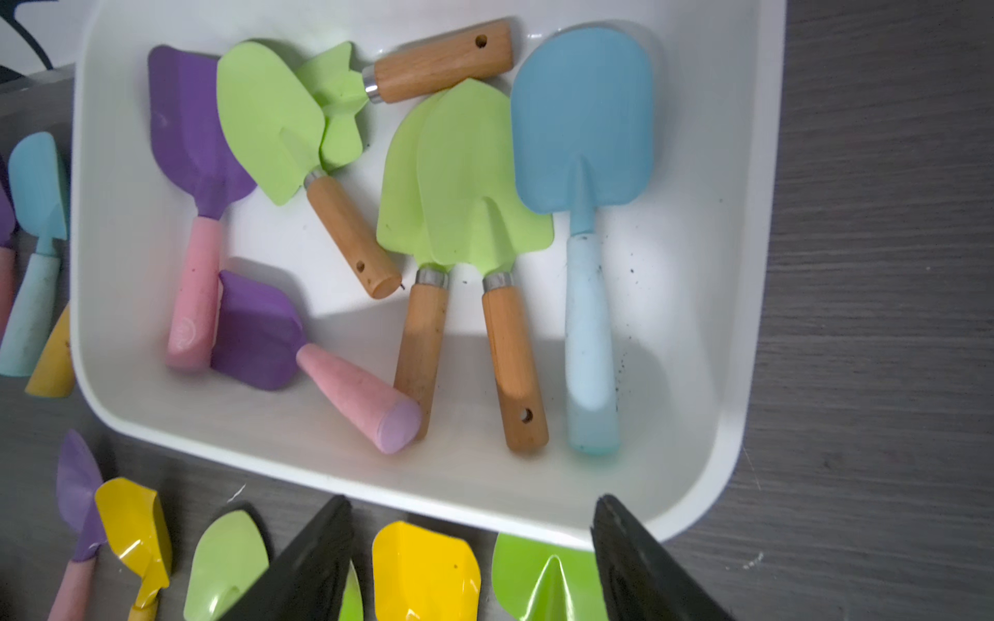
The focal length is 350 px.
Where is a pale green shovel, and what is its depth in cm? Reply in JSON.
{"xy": [265, 117], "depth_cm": 21.7}
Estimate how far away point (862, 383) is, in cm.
16.5
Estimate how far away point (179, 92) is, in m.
0.221
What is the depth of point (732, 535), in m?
0.179
